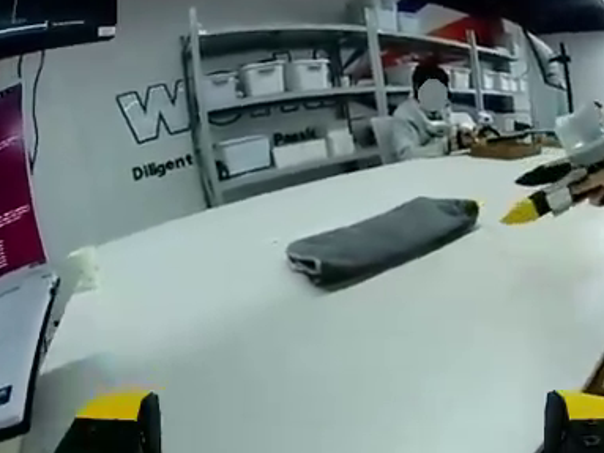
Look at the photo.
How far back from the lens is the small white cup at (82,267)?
~61.9 cm

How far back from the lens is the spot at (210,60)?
~255.8 cm

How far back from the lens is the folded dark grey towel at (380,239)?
~56.5 cm

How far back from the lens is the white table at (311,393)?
~27.5 cm

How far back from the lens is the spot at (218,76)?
~223.8 cm

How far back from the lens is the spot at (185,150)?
~264.8 cm

